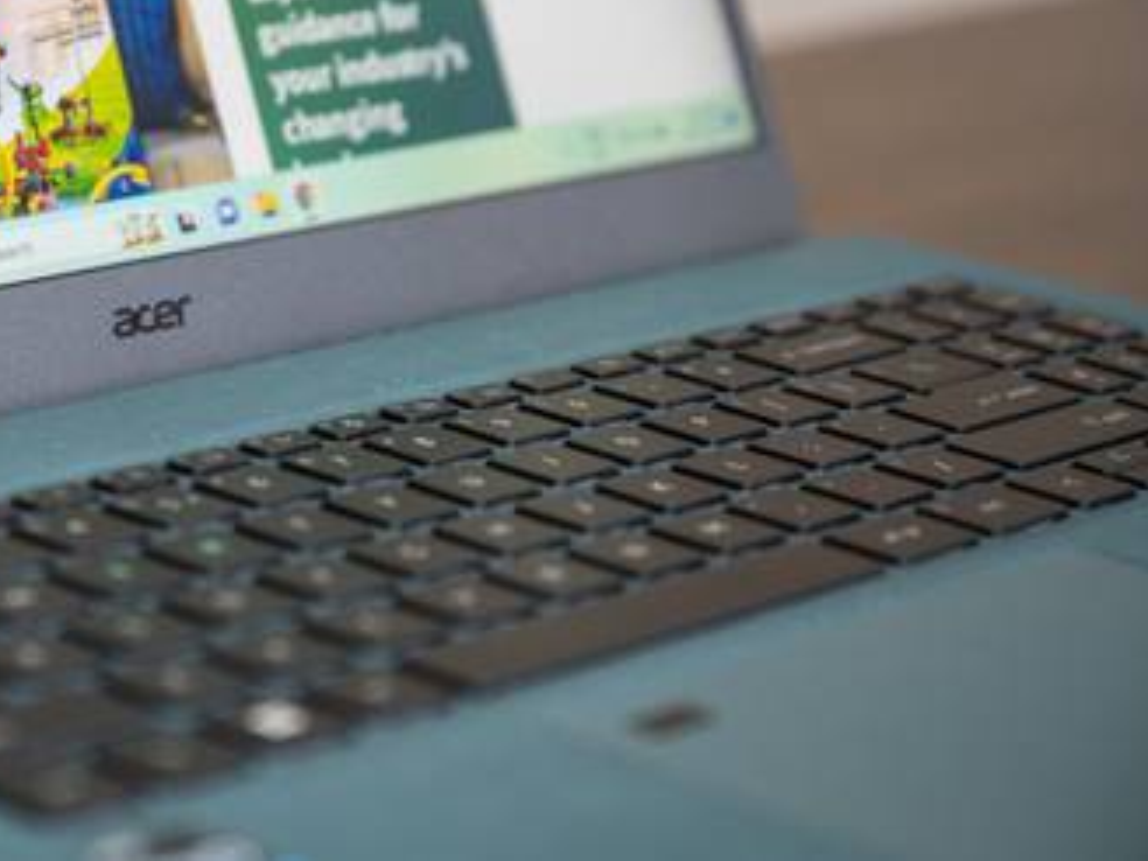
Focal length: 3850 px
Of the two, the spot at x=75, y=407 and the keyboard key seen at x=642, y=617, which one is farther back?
the spot at x=75, y=407
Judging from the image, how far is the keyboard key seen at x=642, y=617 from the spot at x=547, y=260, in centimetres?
Close to 23.9cm.
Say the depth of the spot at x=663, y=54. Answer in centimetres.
99.0cm.
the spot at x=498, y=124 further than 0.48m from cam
yes
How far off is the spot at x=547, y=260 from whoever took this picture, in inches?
Looks like 37.3in.
